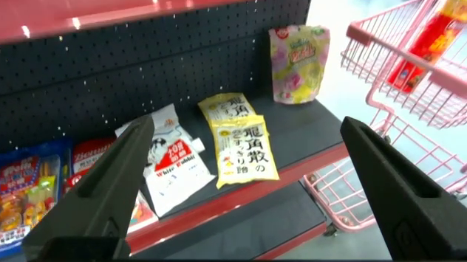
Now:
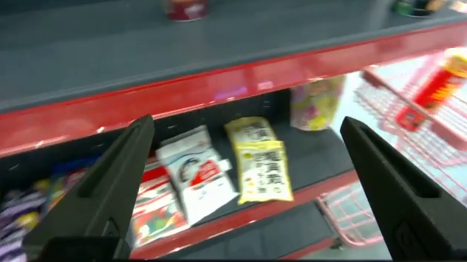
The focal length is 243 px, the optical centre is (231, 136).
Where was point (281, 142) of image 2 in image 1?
[262, 117]
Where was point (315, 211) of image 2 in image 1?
[306, 196]
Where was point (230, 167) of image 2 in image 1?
[204, 148]
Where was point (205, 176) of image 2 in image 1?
[175, 158]
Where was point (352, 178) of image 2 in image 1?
[343, 154]
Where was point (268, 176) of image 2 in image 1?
[249, 154]
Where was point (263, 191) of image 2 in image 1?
[244, 171]
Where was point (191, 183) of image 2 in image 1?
[157, 167]
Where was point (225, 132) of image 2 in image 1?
[200, 111]
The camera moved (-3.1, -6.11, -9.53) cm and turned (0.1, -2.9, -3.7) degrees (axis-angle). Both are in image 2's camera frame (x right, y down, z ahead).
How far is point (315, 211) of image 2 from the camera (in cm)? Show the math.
Match in image 1: (306, 196)
Lens distortion: small
Corrected for the turn = (306, 196) rotated by (-0.1, 2.9, 3.7) degrees = (316, 203)
Shift in y = 203 − 211 = -8 px, too small to triangulate
Depth ≈ 101.6 cm
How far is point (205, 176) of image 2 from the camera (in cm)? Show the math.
Match in image 1: (175, 158)
Lens distortion: small
Corrected for the turn = (175, 158) rotated by (-0.1, 2.9, 3.7) degrees = (187, 155)
Shift in y = 155 − 176 = -21 px
Pixels from centre = 155 − 136 = 19 px
Depth = (focal length × move down − pixels from centre × move ahead) ÷ shift = (243 × (-6.11) − 19 × (-9.53)) ÷ (-21) = (-1484.73 − (-181.07)) ÷ (-21) = -1303.66 ÷ (-21) = 62.1 cm
